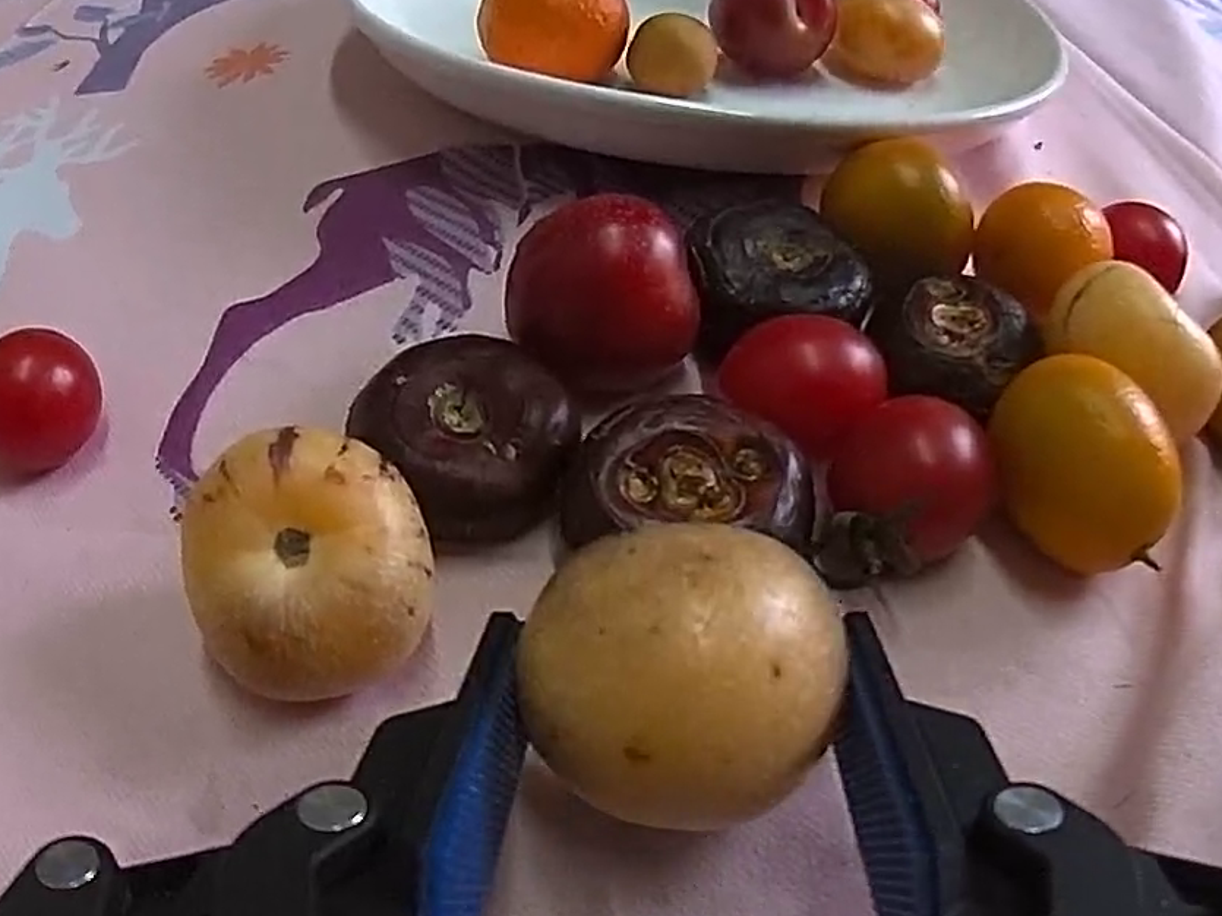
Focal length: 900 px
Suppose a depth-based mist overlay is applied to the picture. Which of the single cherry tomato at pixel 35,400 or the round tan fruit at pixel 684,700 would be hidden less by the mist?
the round tan fruit
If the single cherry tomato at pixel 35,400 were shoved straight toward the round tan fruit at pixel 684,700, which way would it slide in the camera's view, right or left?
right
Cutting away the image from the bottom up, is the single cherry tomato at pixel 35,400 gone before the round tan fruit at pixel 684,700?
no
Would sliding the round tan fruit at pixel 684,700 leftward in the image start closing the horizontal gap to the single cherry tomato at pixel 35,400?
yes
